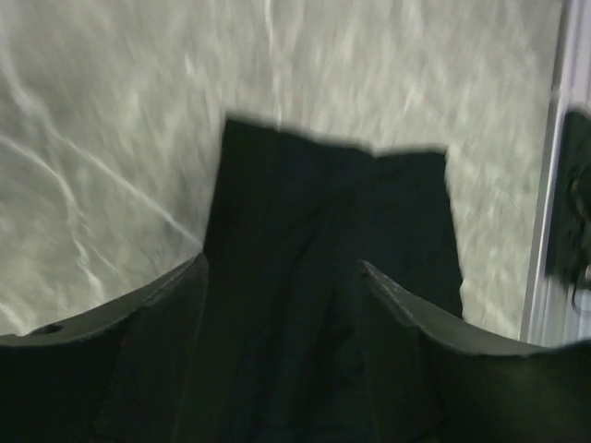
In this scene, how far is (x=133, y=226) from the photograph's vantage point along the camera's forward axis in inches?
9.19

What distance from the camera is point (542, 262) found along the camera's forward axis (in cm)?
35.9

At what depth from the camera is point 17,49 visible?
0.732 ft

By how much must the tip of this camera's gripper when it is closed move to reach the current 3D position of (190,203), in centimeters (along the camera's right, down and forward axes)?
(-6.5, -3.2, 9.9)

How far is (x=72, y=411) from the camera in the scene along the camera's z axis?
2.49 inches

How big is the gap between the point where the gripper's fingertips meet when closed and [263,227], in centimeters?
11.5

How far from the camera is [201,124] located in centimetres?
25.8

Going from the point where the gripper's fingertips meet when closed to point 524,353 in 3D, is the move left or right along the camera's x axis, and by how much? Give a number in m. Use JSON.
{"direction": "right", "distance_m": 0.032}

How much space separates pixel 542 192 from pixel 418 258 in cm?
17.8

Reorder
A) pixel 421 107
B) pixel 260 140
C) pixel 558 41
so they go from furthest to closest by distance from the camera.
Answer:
pixel 558 41 → pixel 421 107 → pixel 260 140

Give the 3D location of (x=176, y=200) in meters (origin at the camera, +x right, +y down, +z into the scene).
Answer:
(-0.080, -0.016, 0.245)

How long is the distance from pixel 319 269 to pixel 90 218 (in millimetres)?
158

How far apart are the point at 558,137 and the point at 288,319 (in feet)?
1.179

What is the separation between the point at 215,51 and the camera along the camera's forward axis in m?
0.269

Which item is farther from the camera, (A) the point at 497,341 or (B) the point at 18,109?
(B) the point at 18,109

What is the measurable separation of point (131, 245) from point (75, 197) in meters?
0.045

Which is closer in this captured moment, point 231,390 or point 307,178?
point 231,390

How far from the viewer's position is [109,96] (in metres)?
0.239

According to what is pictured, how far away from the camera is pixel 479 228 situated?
33.6cm

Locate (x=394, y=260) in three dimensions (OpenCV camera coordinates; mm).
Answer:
(83, 30, 297)

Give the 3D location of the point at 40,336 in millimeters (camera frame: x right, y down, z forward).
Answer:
(-49, 22, 69)

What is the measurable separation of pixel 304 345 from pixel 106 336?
0.673 ft

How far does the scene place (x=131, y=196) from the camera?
0.235 metres

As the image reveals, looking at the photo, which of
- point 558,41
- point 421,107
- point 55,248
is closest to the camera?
point 55,248

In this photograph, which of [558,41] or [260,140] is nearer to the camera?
[260,140]

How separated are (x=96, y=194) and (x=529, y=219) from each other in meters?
0.387

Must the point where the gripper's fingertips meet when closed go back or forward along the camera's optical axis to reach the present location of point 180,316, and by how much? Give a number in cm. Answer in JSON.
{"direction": "back", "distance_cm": 3.5}
